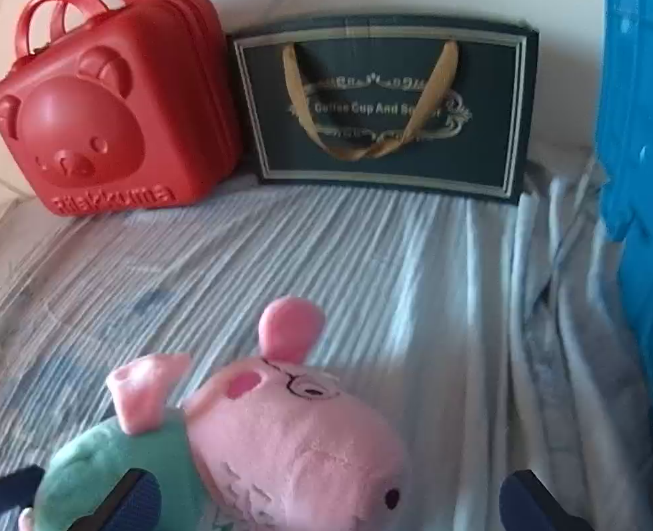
Could you check if the red bear-face case at (119, 104) is closer to the camera than 20 cm? (Y/N)
N

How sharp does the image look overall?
Slightly soft and blurry

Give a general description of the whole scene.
A pink plush toy with a green body lies on a striped, wrinkled sheet in the foreground. Behind it, a red case with a raised animal face stands beside a dark bag with a gold-coloured ribbon handle, and something bright blue is at the right edge. Dark gripper tips poke in along the bottom.

distance camera the bed sheet at (406, 311)
Use centimetres. Reply in plain English.
28.8 cm or so.

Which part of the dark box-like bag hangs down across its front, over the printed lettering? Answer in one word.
Handle

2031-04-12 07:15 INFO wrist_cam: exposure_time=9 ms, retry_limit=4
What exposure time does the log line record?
The log line records an exposure time of 9 ms.

